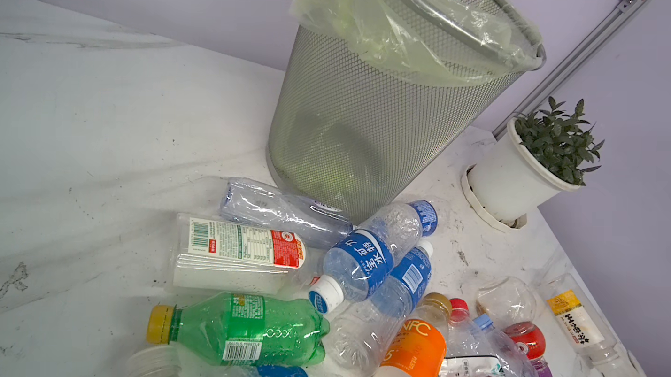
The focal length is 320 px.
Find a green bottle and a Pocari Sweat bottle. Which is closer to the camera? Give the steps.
Green bottle: at (236, 329), depth ≈ 27.3 cm
Pocari Sweat bottle: at (358, 262), depth ≈ 31.7 cm
Depths: 27.3 < 31.7
Closer to the camera: green bottle
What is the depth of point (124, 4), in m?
0.50
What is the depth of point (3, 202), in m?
0.30
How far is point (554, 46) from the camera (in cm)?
75.1
